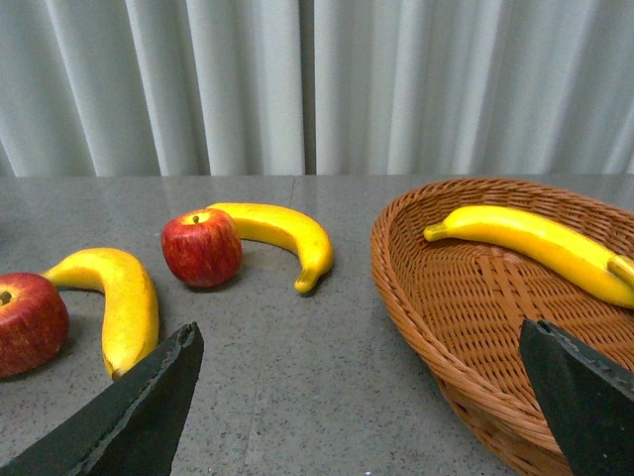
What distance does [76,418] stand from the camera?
67mm

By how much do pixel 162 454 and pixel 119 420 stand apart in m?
0.02

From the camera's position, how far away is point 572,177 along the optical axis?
2.127 feet

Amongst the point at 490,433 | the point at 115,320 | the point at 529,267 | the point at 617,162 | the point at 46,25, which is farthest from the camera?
the point at 617,162

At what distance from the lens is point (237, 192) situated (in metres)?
0.59

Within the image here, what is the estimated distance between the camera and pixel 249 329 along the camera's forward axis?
0.33 metres

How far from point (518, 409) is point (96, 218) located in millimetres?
519

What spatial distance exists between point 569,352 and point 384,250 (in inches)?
9.00

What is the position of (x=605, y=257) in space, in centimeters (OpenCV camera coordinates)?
(24.6, 1.2, 33.3)

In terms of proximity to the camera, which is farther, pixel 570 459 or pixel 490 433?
pixel 490 433

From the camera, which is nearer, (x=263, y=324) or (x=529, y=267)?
(x=263, y=324)

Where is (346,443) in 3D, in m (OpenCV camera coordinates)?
(0.018, 0.124, 0.242)

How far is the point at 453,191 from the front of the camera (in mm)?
424

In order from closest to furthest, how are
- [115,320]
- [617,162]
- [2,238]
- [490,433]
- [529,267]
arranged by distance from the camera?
1. [490,433]
2. [115,320]
3. [529,267]
4. [2,238]
5. [617,162]

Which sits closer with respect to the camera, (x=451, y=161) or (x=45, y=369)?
(x=45, y=369)

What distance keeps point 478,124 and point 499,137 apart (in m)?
0.06

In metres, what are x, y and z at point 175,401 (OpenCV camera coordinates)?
(-0.031, 0.034, 0.085)

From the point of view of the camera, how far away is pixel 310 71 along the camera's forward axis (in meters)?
0.59

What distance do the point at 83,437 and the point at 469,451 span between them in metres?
0.24

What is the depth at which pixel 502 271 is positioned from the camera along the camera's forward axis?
382 millimetres

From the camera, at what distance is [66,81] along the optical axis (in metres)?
0.61

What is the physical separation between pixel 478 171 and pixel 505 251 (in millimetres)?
305

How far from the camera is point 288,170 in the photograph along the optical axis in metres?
0.66
